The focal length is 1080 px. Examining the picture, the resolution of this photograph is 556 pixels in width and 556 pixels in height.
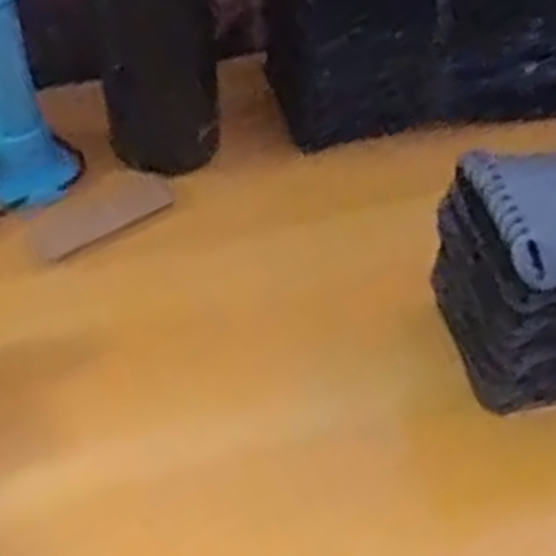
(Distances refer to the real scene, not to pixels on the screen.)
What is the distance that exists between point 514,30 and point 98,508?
400mm

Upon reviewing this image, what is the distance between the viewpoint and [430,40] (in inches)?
26.96

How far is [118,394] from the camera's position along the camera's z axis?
0.588 m

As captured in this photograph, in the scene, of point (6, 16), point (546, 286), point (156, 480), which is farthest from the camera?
point (6, 16)

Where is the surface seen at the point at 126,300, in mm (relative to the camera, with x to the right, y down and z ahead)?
(-87, 13, 623)

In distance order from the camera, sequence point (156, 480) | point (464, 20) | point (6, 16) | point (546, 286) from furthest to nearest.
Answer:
point (464, 20), point (6, 16), point (156, 480), point (546, 286)

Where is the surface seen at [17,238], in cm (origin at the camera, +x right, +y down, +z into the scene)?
(-15.0, -2.2, 62.9)

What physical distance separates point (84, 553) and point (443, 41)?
1.262 ft

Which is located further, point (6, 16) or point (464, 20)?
point (464, 20)

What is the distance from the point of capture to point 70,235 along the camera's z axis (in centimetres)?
63.9

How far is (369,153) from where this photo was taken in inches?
27.23

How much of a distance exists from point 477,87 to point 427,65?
3.7cm

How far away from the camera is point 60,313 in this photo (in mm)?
603

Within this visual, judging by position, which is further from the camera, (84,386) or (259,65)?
(259,65)

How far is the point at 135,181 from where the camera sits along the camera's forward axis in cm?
66.9

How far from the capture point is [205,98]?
66.9 cm

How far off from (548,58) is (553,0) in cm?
3.6

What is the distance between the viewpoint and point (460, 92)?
69.6 centimetres

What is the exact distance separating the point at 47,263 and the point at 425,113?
25.6 centimetres

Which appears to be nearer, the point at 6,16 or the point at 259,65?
the point at 6,16

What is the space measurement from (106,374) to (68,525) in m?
0.095

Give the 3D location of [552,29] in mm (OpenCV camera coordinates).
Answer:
(179, -162, 709)

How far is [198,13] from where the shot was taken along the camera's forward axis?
25.36 inches
